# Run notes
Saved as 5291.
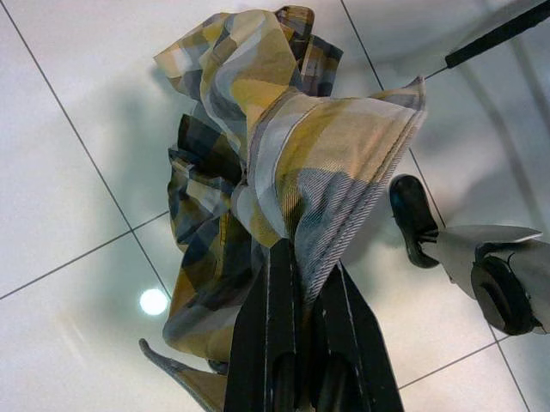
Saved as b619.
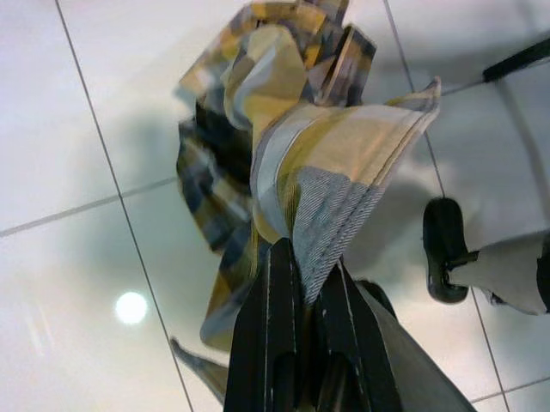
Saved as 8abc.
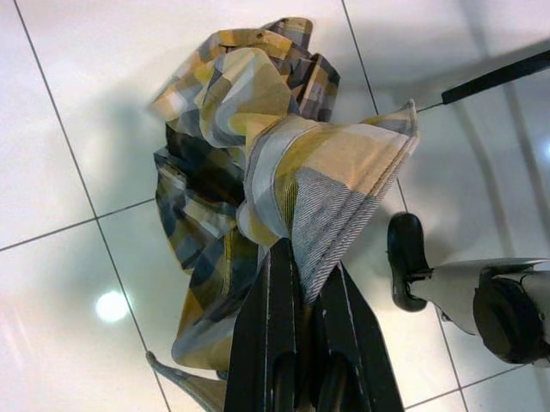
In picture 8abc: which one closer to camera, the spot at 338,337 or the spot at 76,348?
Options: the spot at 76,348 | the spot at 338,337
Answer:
the spot at 338,337
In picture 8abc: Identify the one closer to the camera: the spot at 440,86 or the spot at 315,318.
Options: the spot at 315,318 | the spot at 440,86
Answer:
the spot at 315,318
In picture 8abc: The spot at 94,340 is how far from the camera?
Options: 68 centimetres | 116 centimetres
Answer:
68 centimetres
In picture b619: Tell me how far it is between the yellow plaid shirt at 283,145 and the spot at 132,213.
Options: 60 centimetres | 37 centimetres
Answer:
60 centimetres
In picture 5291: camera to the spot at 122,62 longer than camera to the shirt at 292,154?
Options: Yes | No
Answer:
Yes
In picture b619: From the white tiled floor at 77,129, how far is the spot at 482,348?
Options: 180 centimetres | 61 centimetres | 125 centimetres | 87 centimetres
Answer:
87 centimetres
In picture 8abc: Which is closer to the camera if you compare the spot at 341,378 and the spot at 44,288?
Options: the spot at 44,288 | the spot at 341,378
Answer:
the spot at 341,378
